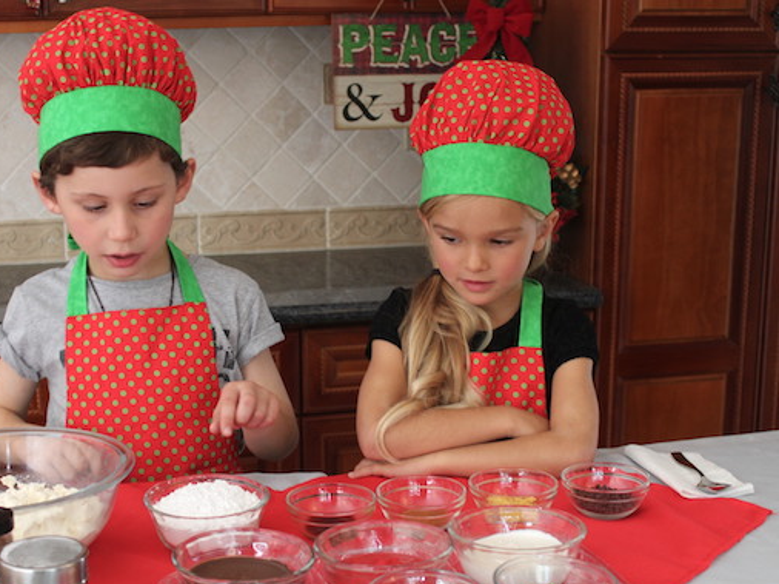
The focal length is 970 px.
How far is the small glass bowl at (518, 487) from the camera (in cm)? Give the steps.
Opposite edges: (468, 488), (558, 489)
Actual size ≈ 10.8 cm
Size in pixels = sqrt((558 - 468)^2 + (489 - 488)^2) = 90 px
Distance = focal length * actual size / size in pixels = 970 * 10.8 / 90 = 116.4 cm
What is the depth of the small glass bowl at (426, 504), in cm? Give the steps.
Opposite edges: (375, 490), (464, 505)
Actual size ≈ 10.5 cm
Size in pixels = sqrt((464 - 375)^2 + (505 - 490)^2) = 90 px
Distance = focal length * actual size / size in pixels = 970 * 10.5 / 90 = 113.2 cm
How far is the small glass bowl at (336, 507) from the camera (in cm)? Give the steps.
Opposite edges: (294, 520), (372, 490)
Actual size ≈ 9.6 cm
Size in pixels = sqrt((372 - 294)^2 + (520 - 490)^2) = 84 px
Distance = focal length * actual size / size in pixels = 970 * 9.6 / 84 = 110.9 cm
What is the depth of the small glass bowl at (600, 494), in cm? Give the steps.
Opposite edges: (561, 484), (650, 484)
Actual size ≈ 10.7 cm
Size in pixels = 650 - 561 = 89 px
Distance = focal length * actual size / size in pixels = 970 * 10.7 / 89 = 116.6 cm
